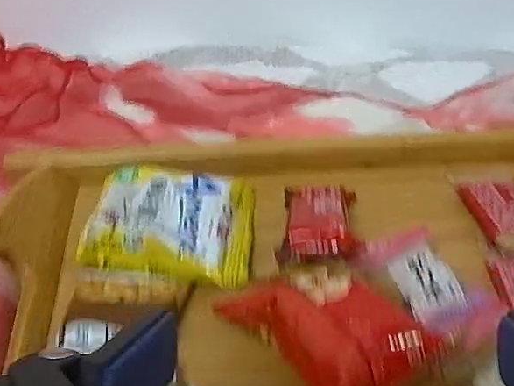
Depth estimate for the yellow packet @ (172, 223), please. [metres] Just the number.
0.299
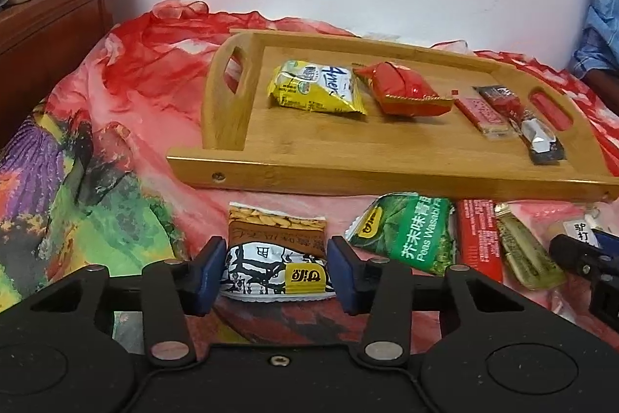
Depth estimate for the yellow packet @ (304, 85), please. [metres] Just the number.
0.292
